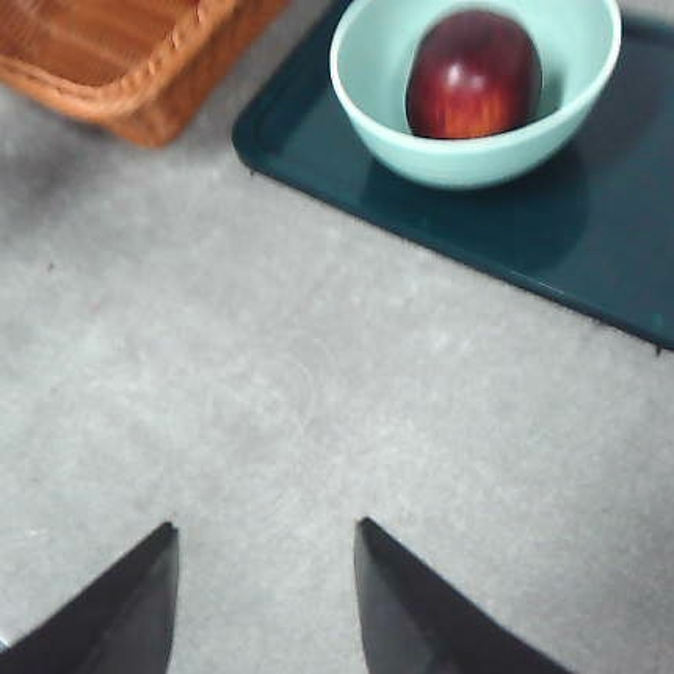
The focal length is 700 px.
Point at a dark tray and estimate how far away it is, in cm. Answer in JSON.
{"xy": [627, 235], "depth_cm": 30.8}
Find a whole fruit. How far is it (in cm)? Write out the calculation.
Location: (471, 74)
Edge pixels: (411, 74), (538, 74)
Apparent span = 538 − 411 = 127 px
Actual span ≈ 5.4 cm
Depth = focal length × actual span ÷ apparent span = 700 × 5.4 ÷ 127 = 29.8 cm
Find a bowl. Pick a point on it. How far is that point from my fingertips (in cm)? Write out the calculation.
Where the fingertips would meet: pixel (268, 543), depth ≈ 12.3 cm
Bowl: pixel (376, 94), depth ≈ 34.3 cm
Forward = object depth − fingertip depth = 34.3 − 12.3 = 22.0 cm
Right of the fingertips ≈ 5.4 cm
Down from the fingertips ≈ -16.5 cm
Distance = √(forward² + right² + down²) = √(22.0² + 5.4² + (-16.5)²) = 28.0 cm
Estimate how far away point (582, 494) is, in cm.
27.3
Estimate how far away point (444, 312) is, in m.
0.320
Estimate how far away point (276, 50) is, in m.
0.419
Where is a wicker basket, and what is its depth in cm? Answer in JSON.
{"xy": [102, 47], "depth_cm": 44.5}
